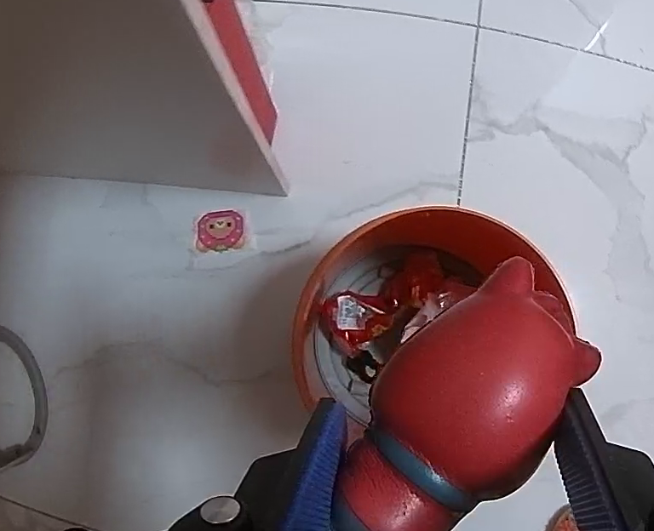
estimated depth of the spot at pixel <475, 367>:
9.5 cm
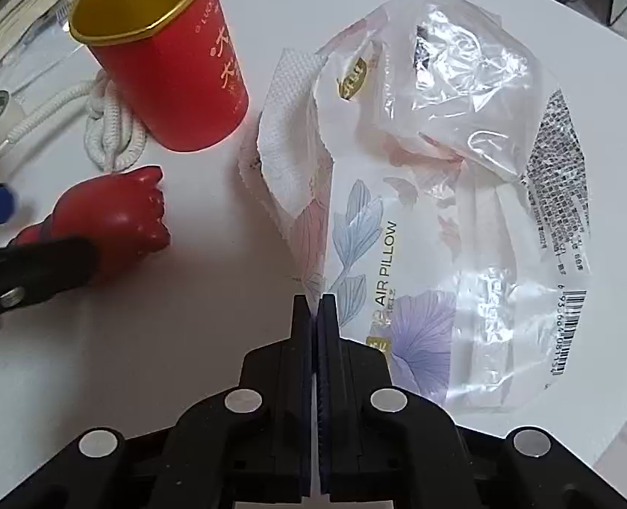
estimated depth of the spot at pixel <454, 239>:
12.6 cm
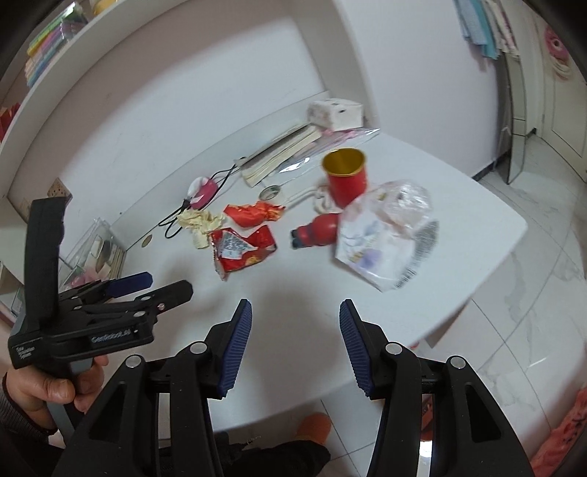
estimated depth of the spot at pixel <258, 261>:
34.0 cm
